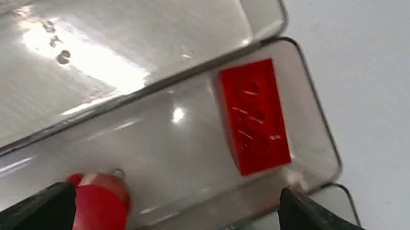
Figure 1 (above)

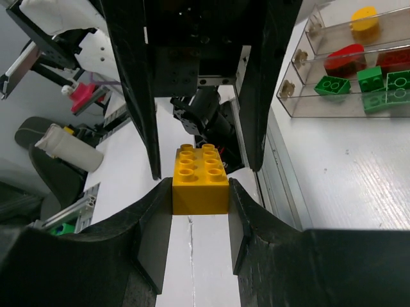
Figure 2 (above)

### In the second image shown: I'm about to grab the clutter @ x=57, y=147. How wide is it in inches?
3.1 in.

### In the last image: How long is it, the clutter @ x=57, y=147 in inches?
7.4 in.

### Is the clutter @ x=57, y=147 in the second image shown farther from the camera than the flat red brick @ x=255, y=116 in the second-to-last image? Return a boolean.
True

